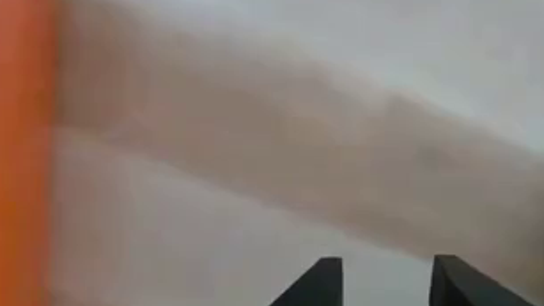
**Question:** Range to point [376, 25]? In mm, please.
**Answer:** about 163 millimeters

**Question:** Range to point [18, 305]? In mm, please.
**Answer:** about 161 millimeters

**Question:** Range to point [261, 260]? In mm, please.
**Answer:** about 166 millimeters

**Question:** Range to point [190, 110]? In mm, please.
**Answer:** about 161 millimeters

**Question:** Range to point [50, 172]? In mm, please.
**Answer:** about 160 millimeters

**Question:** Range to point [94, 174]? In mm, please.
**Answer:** about 161 millimeters

